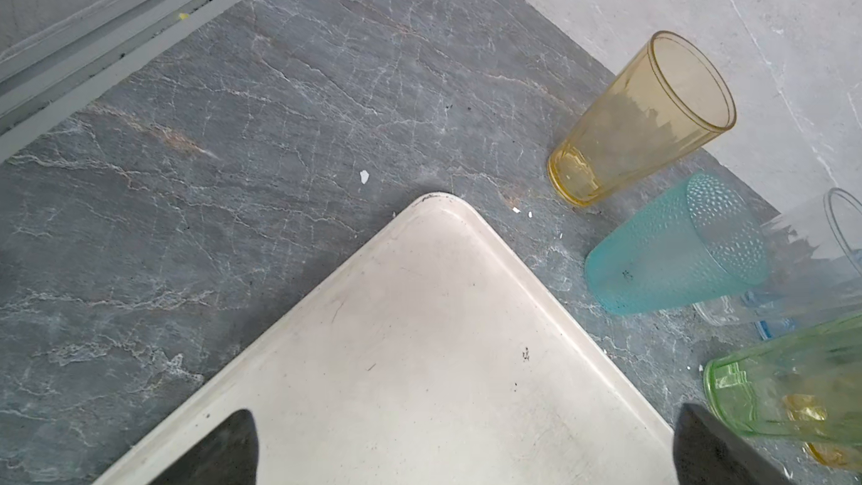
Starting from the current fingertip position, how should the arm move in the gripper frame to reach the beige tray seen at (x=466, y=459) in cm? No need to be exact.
left by 0 cm, then down by 16 cm, then forward by 10 cm
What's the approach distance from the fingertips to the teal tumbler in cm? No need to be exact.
17 cm
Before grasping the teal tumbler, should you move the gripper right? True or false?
true
